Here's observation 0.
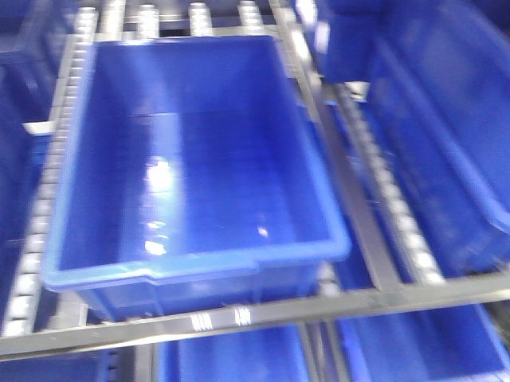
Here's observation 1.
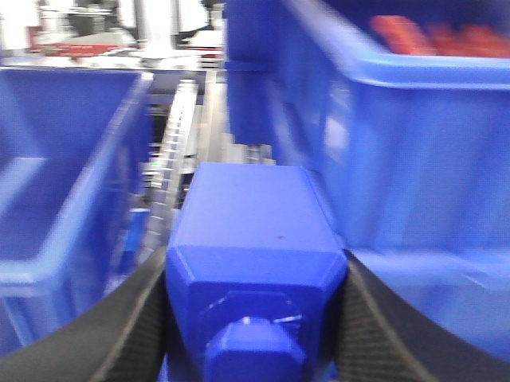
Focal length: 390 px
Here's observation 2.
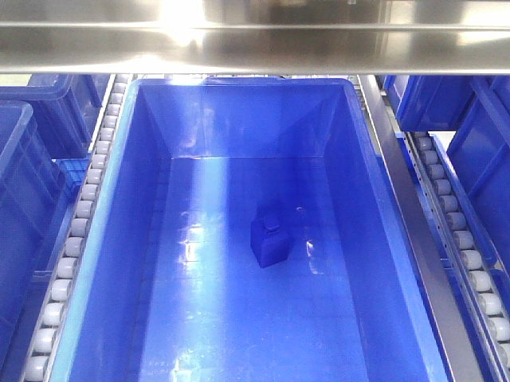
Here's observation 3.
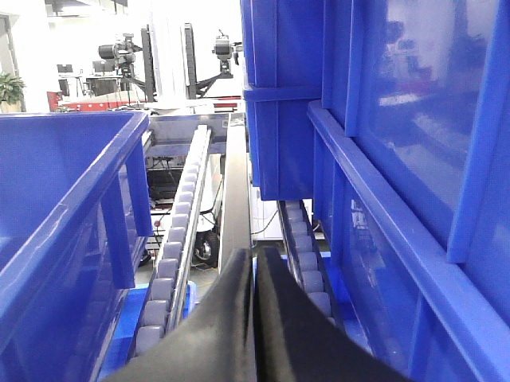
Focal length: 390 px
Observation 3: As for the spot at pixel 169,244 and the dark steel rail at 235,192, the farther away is the dark steel rail at 235,192.
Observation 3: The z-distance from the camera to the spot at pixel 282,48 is 50.8 cm.
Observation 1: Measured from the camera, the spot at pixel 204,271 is 8.9 cm away.
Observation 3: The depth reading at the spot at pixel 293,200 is 61.9 cm.
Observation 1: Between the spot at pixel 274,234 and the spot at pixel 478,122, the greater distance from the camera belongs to the spot at pixel 478,122.
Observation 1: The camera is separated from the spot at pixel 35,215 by 59.7 cm.
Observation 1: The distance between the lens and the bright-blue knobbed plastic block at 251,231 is 10.4 cm.
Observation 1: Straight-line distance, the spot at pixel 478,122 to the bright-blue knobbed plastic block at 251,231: 22.9 cm.
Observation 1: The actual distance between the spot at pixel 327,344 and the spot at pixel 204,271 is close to 3.9 cm.
